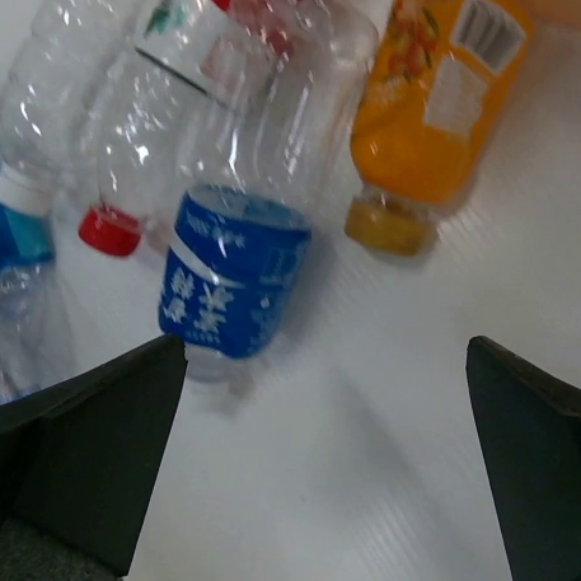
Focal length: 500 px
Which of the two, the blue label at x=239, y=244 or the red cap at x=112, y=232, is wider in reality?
blue label

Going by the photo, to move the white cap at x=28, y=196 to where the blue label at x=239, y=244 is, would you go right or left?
right

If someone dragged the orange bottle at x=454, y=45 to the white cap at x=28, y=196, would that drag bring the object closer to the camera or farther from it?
farther

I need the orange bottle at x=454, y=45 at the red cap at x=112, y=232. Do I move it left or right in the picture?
left

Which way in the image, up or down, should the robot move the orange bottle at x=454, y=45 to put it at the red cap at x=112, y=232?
down

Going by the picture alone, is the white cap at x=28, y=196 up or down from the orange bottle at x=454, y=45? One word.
down

